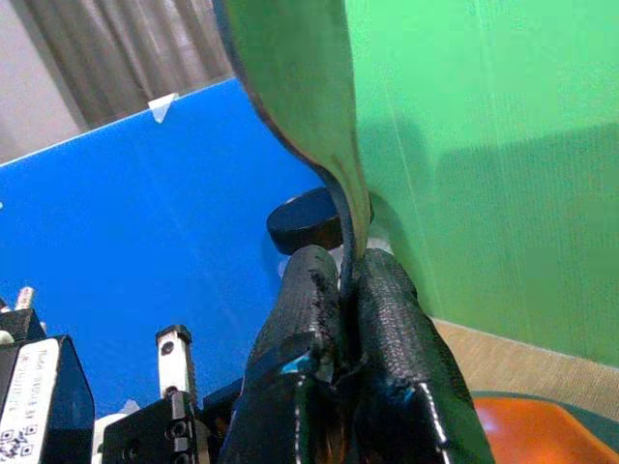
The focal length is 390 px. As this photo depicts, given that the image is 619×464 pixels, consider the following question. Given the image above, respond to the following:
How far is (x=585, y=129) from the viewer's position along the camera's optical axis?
0.743ft

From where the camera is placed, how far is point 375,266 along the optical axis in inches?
3.19

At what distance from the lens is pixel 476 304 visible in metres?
0.355

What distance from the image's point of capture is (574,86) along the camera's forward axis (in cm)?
22.0

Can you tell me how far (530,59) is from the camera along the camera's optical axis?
0.228 m

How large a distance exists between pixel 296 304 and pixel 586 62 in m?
0.232

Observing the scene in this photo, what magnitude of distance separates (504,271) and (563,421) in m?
0.121

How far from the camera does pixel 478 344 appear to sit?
35.6 centimetres

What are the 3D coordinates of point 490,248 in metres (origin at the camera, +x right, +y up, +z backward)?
(0.145, -0.017, -0.314)

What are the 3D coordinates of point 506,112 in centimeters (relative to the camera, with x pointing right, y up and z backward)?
(12.7, 7.5, -25.3)

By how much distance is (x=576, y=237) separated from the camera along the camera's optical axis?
26.1 cm

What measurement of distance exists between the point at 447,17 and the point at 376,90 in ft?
0.258

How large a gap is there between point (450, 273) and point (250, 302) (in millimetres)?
198

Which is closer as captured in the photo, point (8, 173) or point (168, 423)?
point (168, 423)

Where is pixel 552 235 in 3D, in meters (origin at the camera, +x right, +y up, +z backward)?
(0.169, -0.005, -0.272)

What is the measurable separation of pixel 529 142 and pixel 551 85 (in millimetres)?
38

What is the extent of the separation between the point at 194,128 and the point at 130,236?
0.117 meters

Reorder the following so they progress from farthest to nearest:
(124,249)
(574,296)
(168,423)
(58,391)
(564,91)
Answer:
(124,249)
(574,296)
(564,91)
(168,423)
(58,391)

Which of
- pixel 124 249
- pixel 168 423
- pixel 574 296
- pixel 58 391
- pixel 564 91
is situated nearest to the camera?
pixel 58 391

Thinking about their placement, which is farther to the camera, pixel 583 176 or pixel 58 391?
pixel 583 176

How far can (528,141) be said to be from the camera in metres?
0.252

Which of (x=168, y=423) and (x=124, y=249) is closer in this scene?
(x=168, y=423)

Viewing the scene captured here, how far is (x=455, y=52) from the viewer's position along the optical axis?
25.6 centimetres
